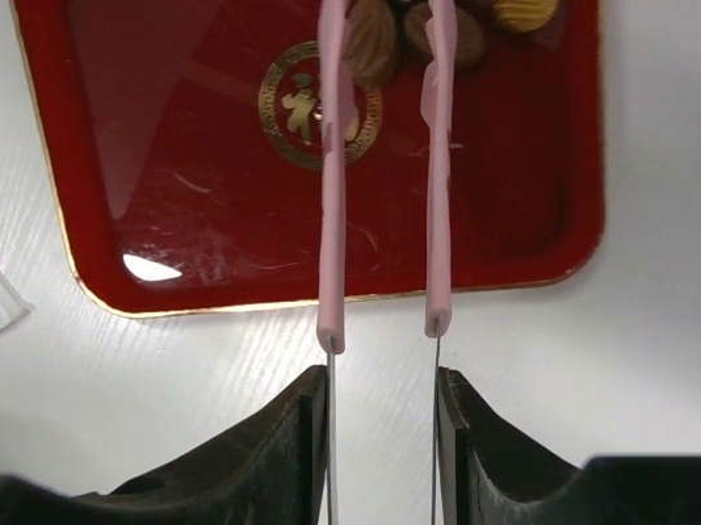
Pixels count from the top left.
> distance from camera to the red tray seen at x=173, y=82 in inches?
10.0 inches.
> Is the red tray seen at x=173, y=82 right of the gripper or left of it?
Left.
